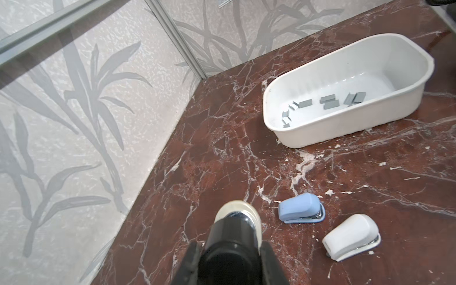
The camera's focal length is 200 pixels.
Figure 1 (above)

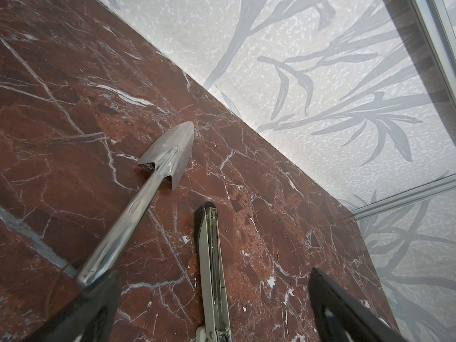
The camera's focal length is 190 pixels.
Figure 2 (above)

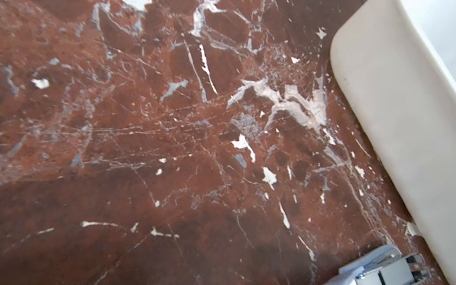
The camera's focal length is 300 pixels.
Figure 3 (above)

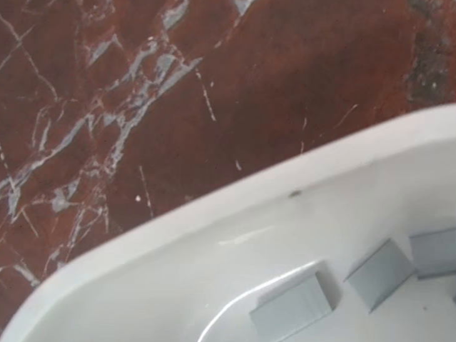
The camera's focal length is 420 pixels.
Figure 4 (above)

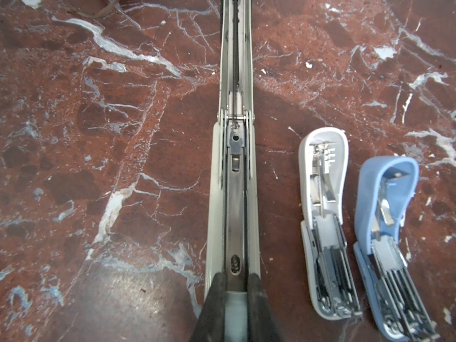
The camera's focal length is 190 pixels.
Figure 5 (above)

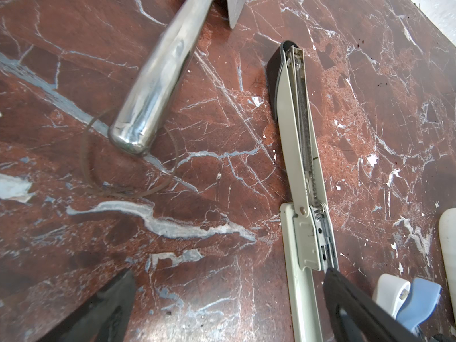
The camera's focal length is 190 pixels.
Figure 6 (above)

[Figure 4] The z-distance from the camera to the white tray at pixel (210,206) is 8.6 cm.
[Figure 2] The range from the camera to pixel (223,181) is 36.5 cm.
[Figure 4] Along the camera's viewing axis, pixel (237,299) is 14.5 cm out.
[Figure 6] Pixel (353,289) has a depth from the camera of 7.6 cm.
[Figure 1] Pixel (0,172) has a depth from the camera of 38.2 cm.
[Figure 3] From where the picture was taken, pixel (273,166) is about 18.5 cm away.
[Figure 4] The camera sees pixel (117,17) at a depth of 18.9 cm.
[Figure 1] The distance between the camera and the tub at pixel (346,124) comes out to 30.7 cm.
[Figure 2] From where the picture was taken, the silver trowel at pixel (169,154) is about 26.9 cm away.
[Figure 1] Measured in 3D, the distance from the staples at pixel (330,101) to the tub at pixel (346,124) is 9.8 cm.
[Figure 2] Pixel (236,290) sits 27.5 cm from the camera.
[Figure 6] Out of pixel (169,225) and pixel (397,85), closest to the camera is pixel (169,225).
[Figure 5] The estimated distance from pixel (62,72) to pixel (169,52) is 8.8 cm.
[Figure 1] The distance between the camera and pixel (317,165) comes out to 32.8 cm.
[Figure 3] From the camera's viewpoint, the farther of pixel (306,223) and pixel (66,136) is pixel (306,223).
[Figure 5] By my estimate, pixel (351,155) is 15.3 cm from the camera.
